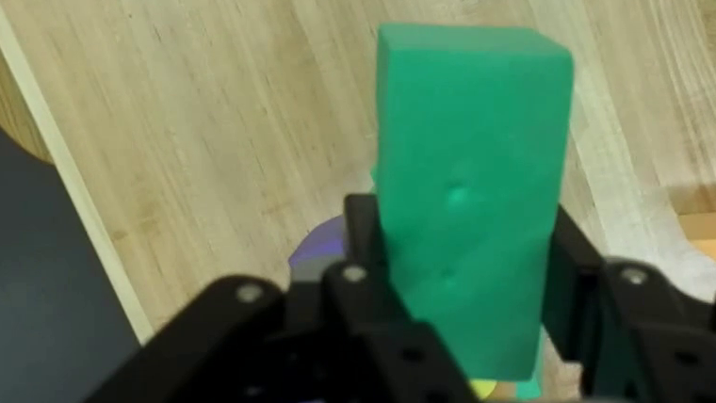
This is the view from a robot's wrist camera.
**What's the camera's distance to point [111, 380]? Answer in a sentence.**
The photo places point [111, 380] at a depth of 9.5 cm.

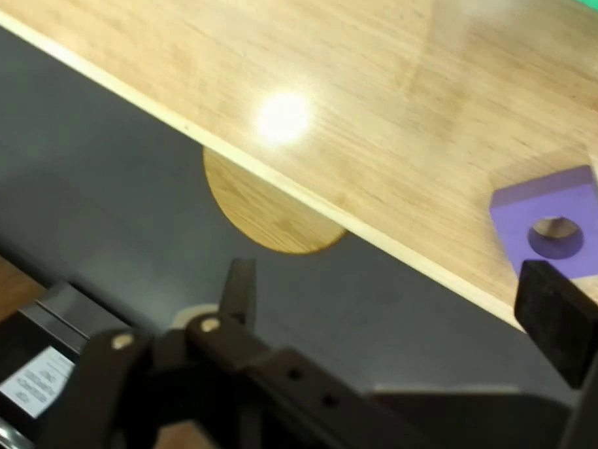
**What's the camera's distance to point [426, 311]? Answer in a sentence.**
The photo places point [426, 311] at a depth of 174.2 cm.

